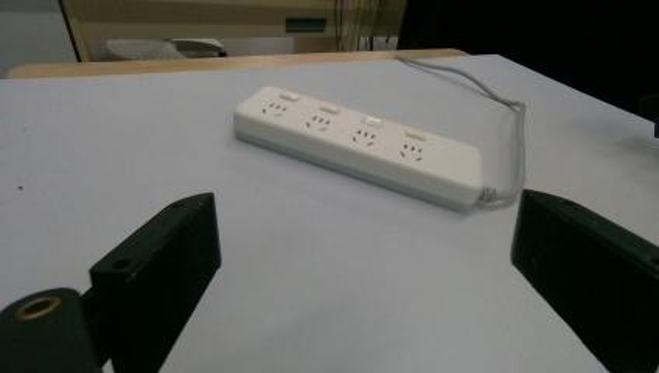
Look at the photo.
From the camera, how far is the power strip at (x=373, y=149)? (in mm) 278 mm
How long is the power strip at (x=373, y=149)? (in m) 0.215 m
